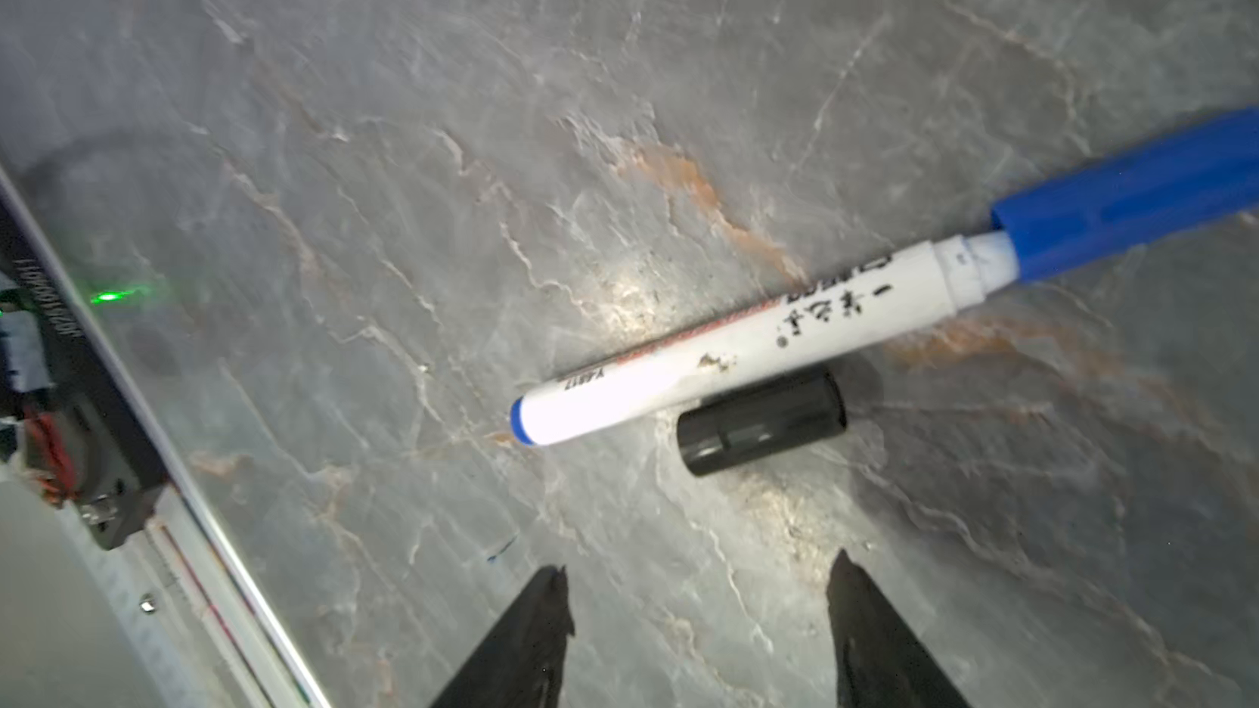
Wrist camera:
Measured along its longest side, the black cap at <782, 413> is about 35 millimetres.
